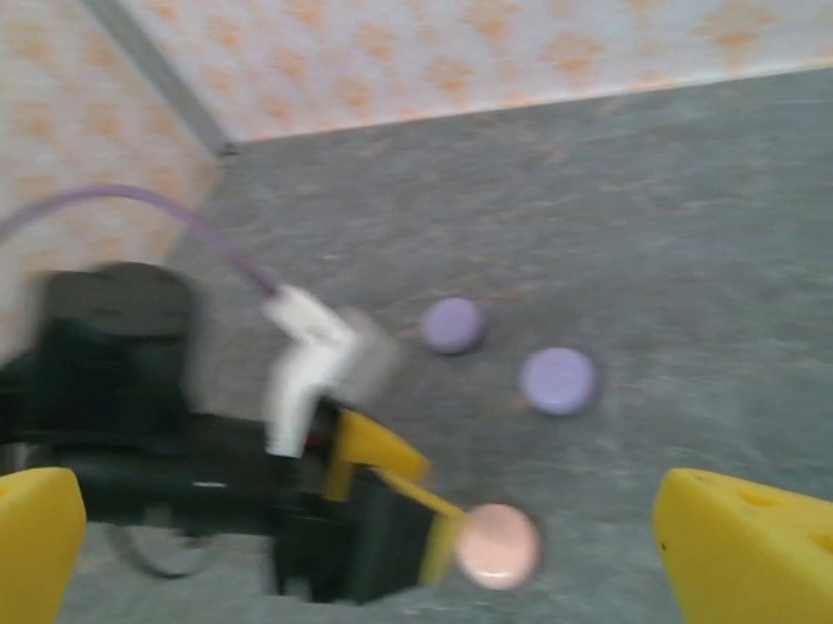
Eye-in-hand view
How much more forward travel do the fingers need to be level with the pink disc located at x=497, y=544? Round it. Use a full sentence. The remaining forward travel before the fingers are even with the pink disc located at x=497, y=544 is 0.18 m.
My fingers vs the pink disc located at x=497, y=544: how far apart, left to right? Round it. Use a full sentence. Lining my fingers up with the pink disc located at x=497, y=544 takes a sideways move of 0.08 m to the right.
